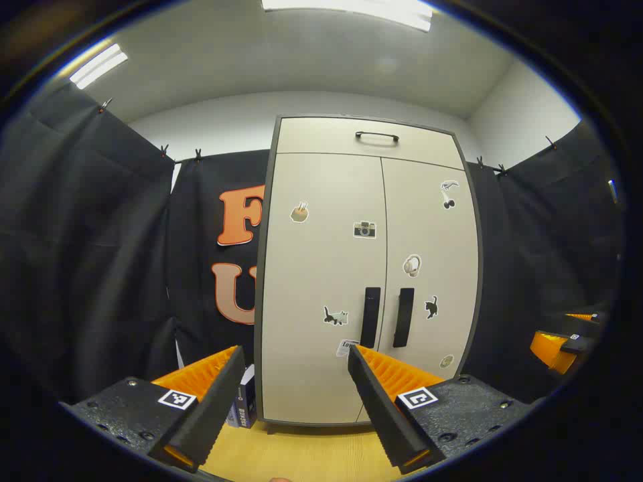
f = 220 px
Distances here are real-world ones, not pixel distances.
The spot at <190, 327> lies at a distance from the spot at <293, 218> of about 92.8 cm.
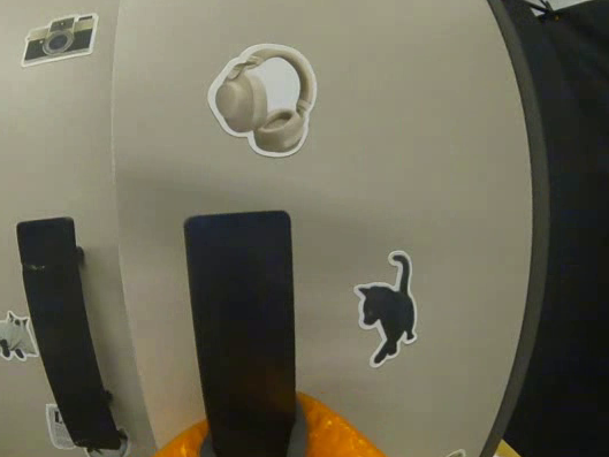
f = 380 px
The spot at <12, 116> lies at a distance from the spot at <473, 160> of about 24.5 cm.
